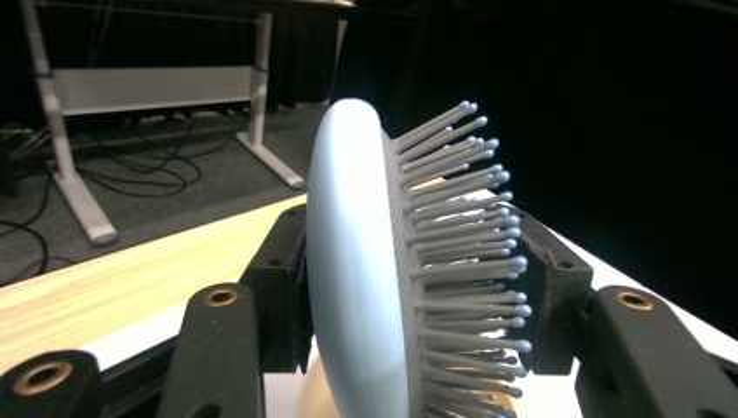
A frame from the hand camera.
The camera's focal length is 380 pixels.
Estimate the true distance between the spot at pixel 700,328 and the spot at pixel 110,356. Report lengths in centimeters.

roughly 53.9 centimetres

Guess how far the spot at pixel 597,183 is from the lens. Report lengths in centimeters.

roughly 109.5 centimetres

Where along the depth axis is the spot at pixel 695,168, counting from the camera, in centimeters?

roughly 95.0 centimetres

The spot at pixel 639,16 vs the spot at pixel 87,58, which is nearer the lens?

the spot at pixel 639,16

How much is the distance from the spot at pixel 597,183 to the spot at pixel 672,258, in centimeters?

roughly 27.4 centimetres

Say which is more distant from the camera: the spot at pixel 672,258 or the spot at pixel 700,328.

the spot at pixel 672,258

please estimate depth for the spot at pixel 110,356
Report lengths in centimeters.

roughly 23.6 centimetres

